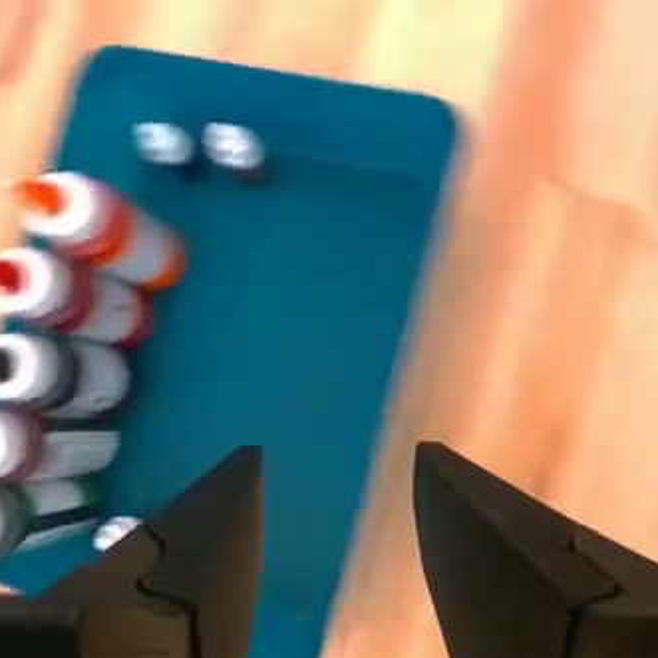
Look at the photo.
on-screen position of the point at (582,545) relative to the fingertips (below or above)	below
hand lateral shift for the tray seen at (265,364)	2 cm left
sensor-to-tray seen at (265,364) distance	34 cm
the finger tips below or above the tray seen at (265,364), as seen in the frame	below
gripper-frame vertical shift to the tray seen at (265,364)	6 cm down
